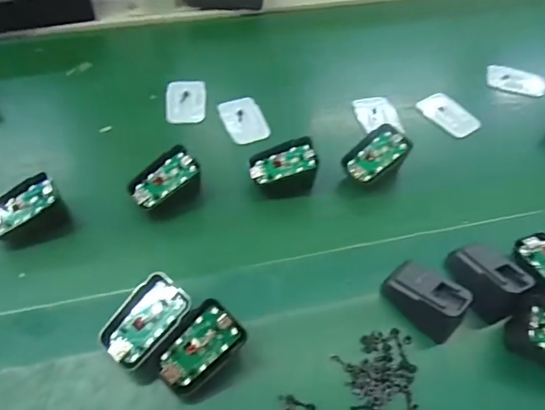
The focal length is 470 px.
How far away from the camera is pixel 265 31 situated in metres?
0.735

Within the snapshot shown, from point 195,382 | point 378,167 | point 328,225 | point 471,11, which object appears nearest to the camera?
point 195,382

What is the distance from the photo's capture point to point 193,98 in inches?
21.75

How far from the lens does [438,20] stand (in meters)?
0.851

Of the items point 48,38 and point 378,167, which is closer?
point 378,167

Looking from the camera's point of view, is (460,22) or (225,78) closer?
(225,78)

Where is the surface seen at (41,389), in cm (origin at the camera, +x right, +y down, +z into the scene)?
(-17.4, 13.8, 35.1)

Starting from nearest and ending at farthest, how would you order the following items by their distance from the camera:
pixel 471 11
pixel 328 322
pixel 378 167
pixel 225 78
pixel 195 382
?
pixel 195 382 < pixel 328 322 < pixel 378 167 < pixel 225 78 < pixel 471 11

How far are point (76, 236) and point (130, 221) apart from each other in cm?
6.9

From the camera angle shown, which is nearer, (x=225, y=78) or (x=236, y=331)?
(x=236, y=331)

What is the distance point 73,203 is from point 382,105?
0.364 metres

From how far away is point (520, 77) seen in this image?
613 millimetres

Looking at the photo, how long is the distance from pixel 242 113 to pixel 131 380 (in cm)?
30.8

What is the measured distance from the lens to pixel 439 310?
0.372m

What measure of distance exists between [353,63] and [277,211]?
1.443 feet

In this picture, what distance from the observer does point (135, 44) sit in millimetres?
645

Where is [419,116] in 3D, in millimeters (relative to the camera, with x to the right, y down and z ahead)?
(173, -104, 552)

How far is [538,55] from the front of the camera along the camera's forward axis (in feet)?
2.825

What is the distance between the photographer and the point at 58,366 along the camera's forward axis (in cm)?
35.7

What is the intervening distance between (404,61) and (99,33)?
1.785 ft

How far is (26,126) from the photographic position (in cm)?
52.8

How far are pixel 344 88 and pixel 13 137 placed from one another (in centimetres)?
56.4

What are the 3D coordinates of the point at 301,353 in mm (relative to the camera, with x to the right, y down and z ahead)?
(24, 120, 378)
